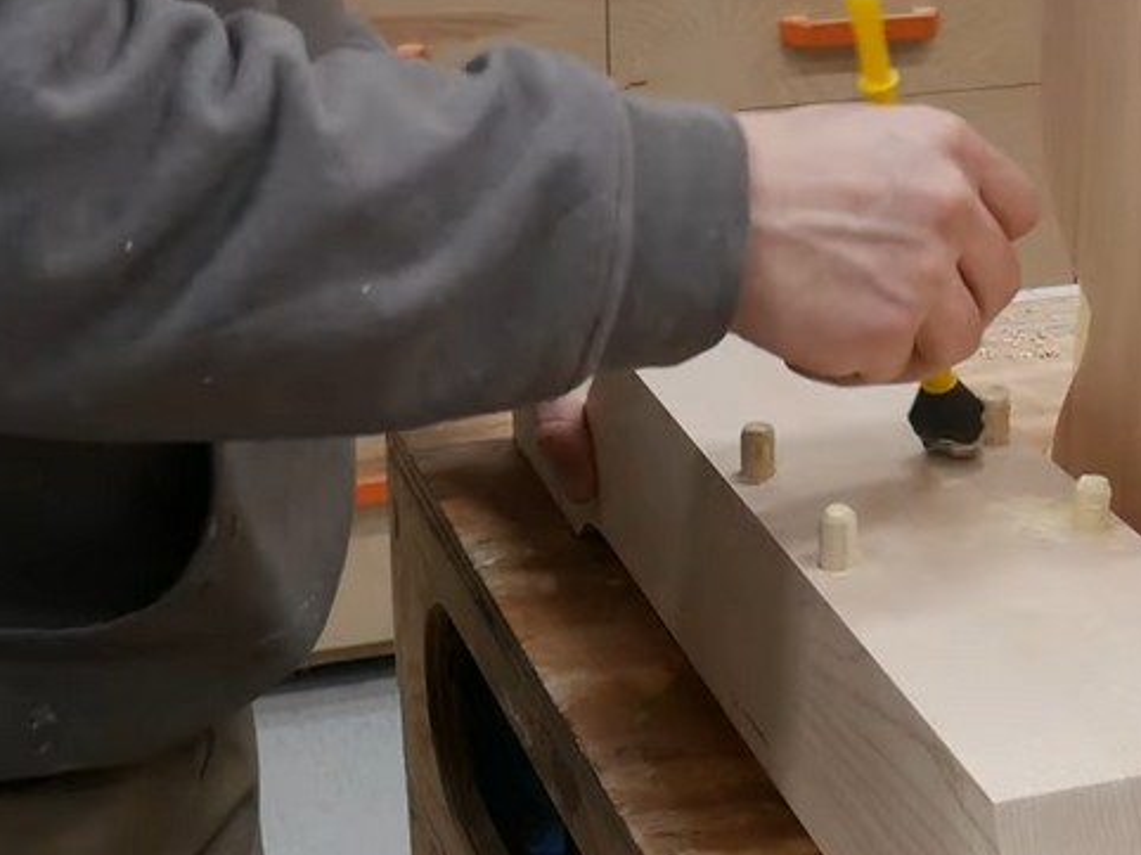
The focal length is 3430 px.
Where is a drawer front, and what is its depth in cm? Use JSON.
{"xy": [801, 5], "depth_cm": 292.4}
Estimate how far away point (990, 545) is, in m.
1.600
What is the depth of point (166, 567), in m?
1.639
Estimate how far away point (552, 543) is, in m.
1.800
